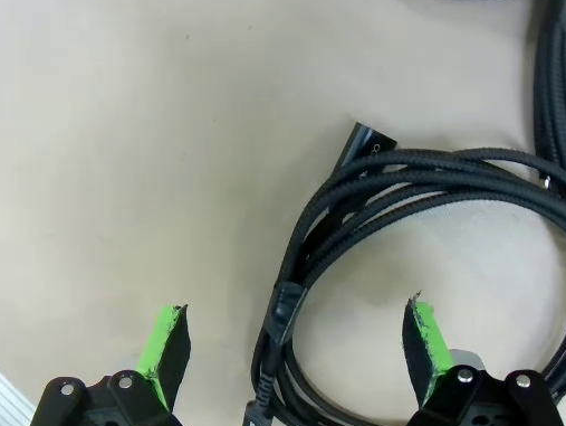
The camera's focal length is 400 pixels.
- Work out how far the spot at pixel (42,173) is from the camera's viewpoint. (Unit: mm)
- Depth: 173 millimetres.
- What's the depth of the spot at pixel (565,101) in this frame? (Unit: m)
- Looks like 0.127 metres.
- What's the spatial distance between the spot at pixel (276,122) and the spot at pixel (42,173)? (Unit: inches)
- Around 4.6 inches.
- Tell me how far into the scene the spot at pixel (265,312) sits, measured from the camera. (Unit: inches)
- It's about 7.0 inches away.
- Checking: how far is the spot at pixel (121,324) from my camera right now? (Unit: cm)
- Looks like 19.0 centimetres.
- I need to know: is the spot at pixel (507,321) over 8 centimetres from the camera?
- Yes.
